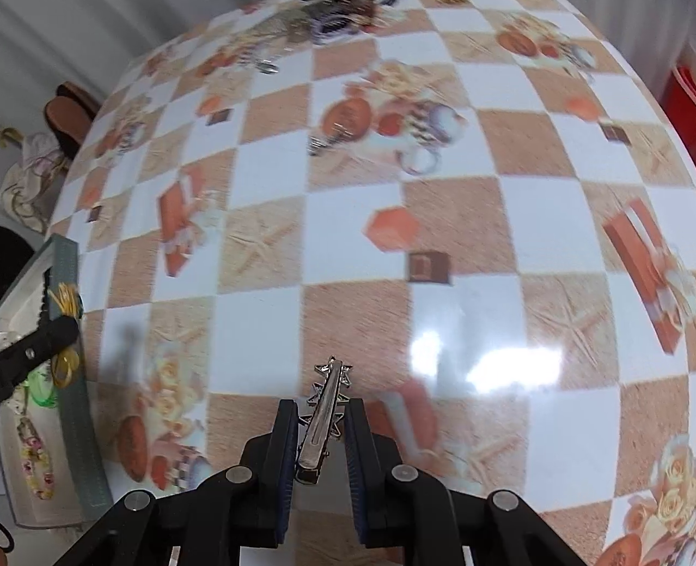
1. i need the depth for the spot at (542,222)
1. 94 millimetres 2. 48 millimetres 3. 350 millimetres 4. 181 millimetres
4
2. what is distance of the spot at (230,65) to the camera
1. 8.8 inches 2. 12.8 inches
2
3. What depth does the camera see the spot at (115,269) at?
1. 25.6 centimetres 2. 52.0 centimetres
1
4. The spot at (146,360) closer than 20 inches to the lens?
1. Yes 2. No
1
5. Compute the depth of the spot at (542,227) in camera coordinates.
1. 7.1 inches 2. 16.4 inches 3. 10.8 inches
1
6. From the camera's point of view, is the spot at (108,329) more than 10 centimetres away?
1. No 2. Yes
2
